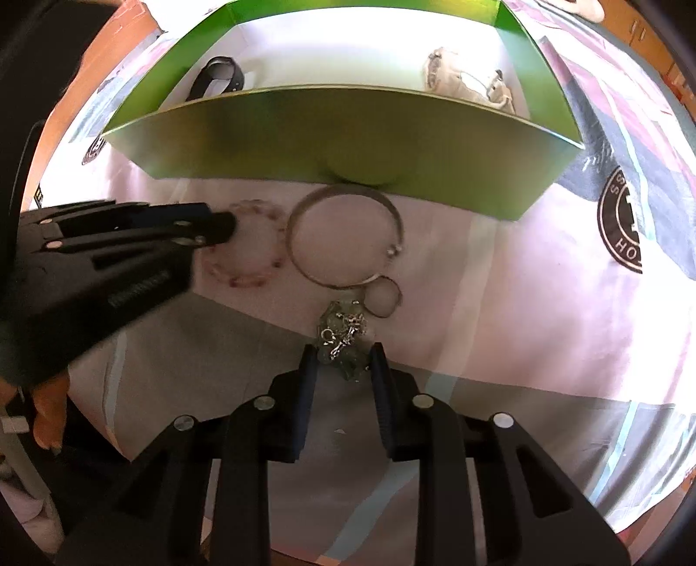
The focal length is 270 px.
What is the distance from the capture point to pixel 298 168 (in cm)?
13.7

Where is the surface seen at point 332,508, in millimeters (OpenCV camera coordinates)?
(-6, 123, 109)

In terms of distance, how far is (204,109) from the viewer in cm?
9.2

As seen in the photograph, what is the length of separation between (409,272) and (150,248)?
0.372 ft

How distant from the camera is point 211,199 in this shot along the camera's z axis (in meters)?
0.16

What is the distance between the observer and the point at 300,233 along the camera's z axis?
0.475 feet

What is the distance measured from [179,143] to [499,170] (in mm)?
171

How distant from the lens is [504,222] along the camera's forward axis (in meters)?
0.13

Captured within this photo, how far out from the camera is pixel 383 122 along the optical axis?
0.09 meters

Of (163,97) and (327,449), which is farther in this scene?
(163,97)

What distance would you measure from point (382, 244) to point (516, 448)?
0.11 metres

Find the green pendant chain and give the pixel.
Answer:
[346,340]

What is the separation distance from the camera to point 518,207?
11.4cm

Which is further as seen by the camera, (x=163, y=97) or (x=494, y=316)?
(x=163, y=97)

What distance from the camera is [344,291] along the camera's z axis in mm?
135

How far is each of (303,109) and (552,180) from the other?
11.1 cm

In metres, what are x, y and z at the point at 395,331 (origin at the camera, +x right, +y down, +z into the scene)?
(0.025, 0.023, 0.127)
